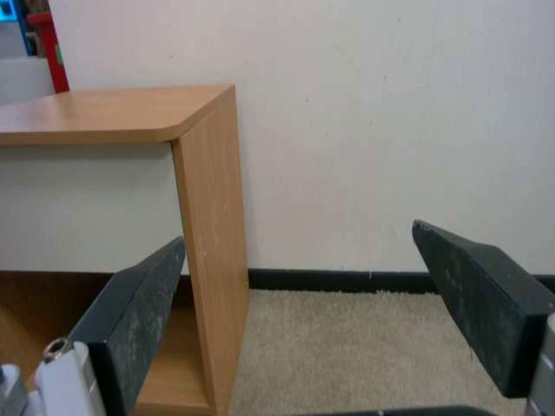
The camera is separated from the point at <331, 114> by 0.665 m.
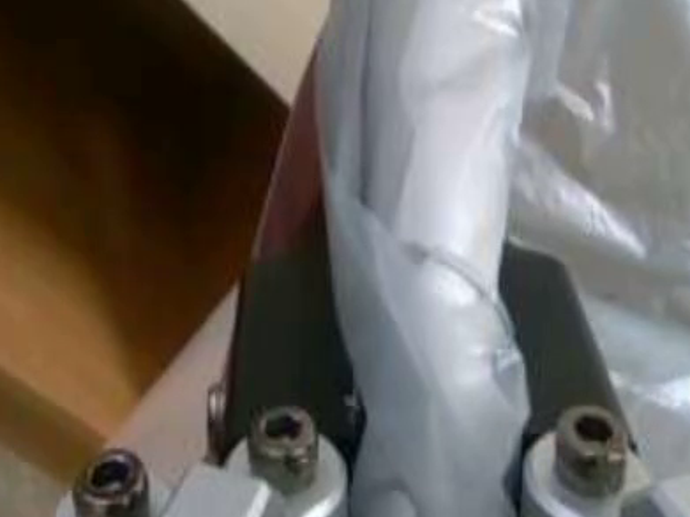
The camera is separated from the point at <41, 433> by 0.489 m.
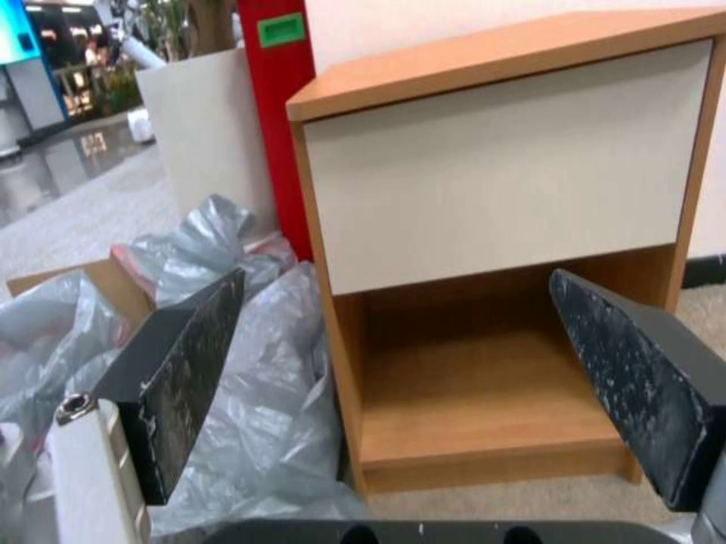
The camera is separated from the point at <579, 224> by 0.372 m.
